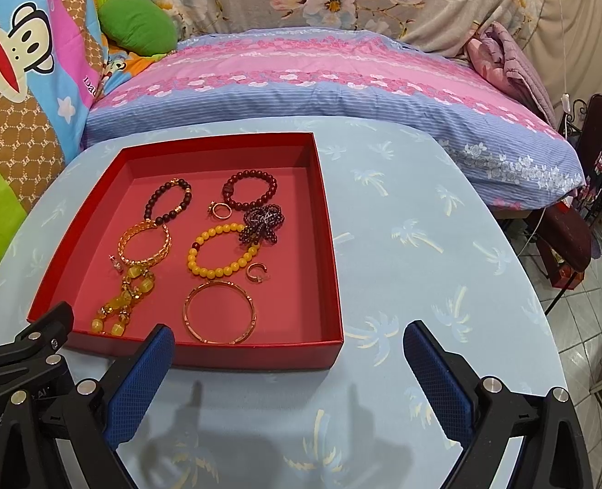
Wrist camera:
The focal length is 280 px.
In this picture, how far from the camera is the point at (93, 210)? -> 0.240 meters
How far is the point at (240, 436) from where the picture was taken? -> 0.151 meters
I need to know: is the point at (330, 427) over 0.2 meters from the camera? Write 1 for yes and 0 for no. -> 0
